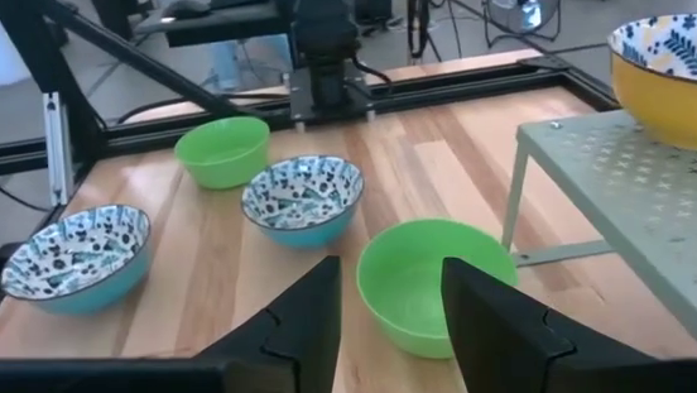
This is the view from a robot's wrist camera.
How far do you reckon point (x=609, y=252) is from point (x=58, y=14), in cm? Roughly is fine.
66 cm
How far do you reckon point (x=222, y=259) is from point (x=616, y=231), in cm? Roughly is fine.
34 cm
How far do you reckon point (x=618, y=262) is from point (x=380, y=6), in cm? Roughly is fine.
360 cm
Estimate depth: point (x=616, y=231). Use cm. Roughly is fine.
20 cm
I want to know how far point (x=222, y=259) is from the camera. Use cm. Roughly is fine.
41 cm
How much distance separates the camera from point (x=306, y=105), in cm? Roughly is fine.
63 cm
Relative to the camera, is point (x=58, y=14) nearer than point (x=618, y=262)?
nope
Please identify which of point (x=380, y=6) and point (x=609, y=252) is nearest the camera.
point (x=609, y=252)
